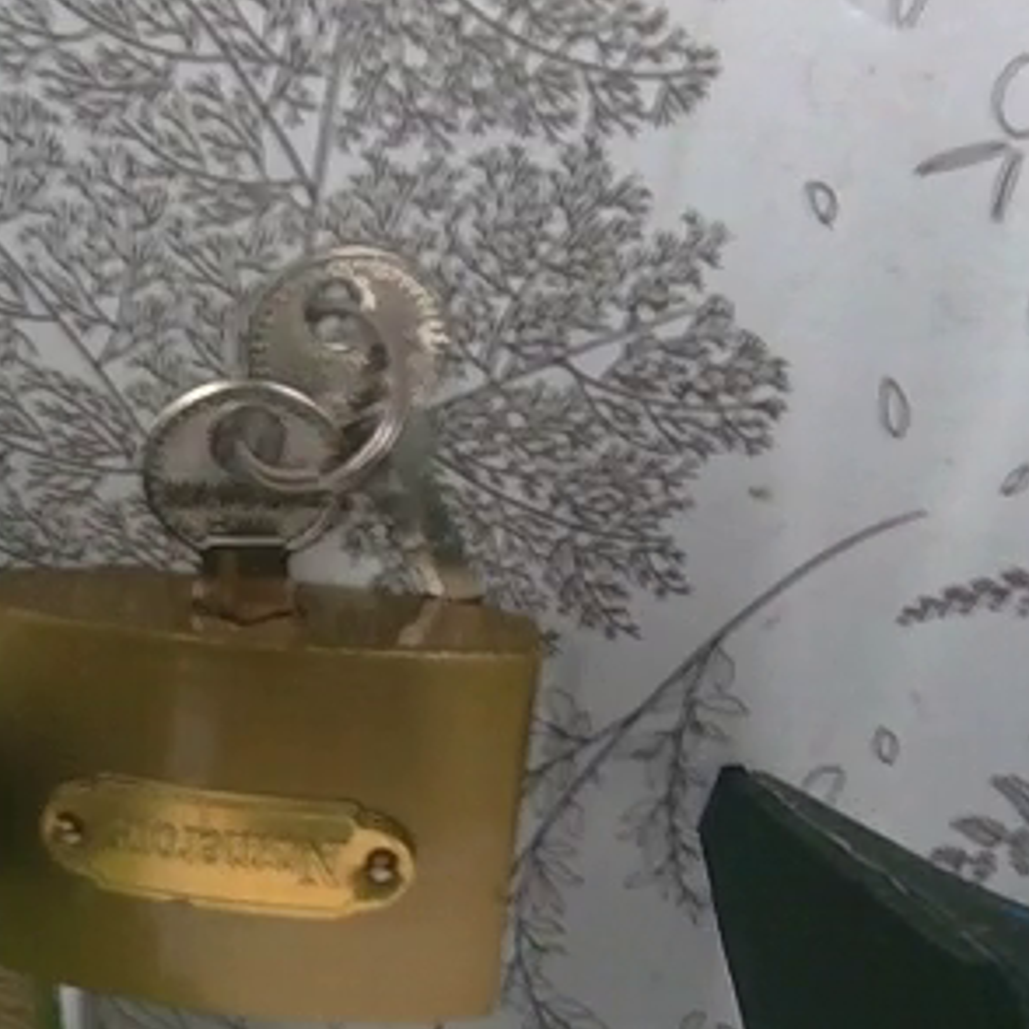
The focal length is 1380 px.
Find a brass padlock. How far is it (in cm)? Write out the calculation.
Position in the image: (246, 834)
Edge pixels: (257, 306), (257, 1016)
Size in the image = 1016 - 306 = 710 px
True size ≈ 7.3 cm
Depth = focal length · true size / size in the image = 1380 · 7.3 / 710 = 14.2 cm
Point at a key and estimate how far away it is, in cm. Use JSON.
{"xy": [253, 470], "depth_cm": 13.9}
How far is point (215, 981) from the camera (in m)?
0.14
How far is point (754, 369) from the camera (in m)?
0.13
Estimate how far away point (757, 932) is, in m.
0.13
